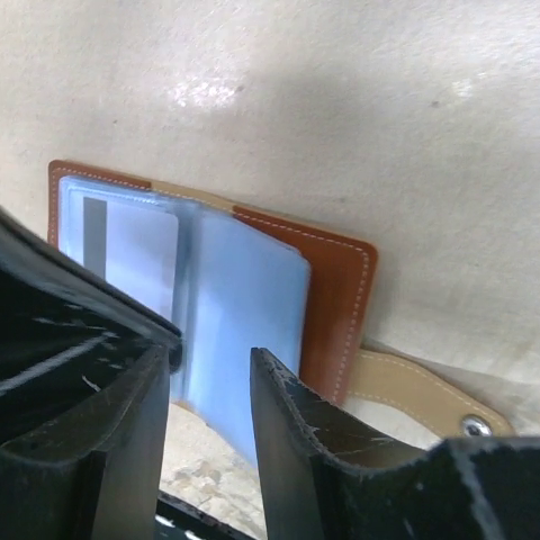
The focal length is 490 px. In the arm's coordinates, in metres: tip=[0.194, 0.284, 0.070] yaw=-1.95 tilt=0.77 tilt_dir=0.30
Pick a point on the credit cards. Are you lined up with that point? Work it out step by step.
Credit cards: at (131, 255)
Spot straight below the gripper: (266, 323)
Gap right in the image ≈ -0.066 m
Gap up in the image ≈ 0.019 m
Image right, in the arm's axes = (cos(yaw), sin(yaw)) = (cos(-1.95), sin(-1.95)) = (-0.370, -0.929)
Image up, in the arm's axes = (-sin(yaw), cos(yaw)) = (0.929, -0.370)
Move = gap right × image right + gap up × image up = -0.066 × (-0.370, -0.929) + 0.019 × (0.929, -0.370) = (0.042, 0.054) m
Target = tip + move = (0.194, 0.284) + (0.042, 0.054) = (0.236, 0.338) m
Distance to move = √(0.042² + 0.054²) = 0.068 m
Lined up (within 0.02 m)? 0.068 ≥ 0.02, so no
